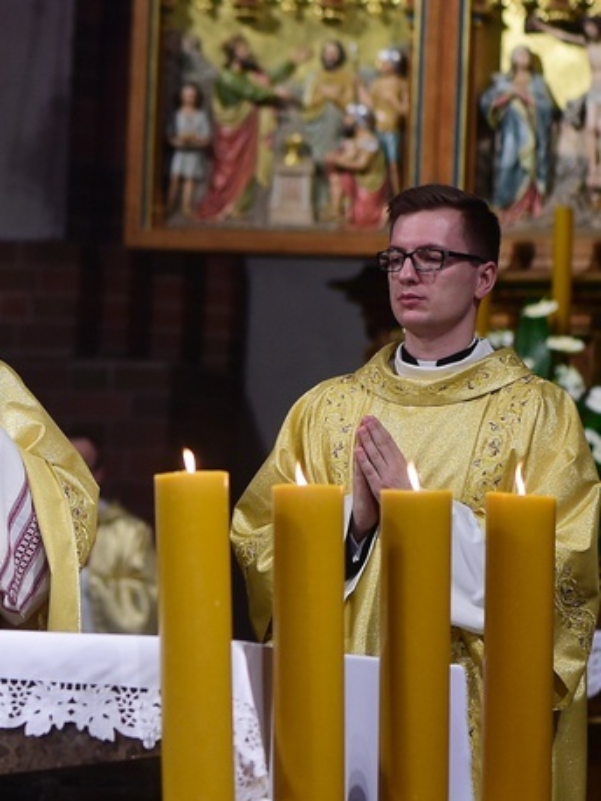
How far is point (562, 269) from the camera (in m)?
13.826
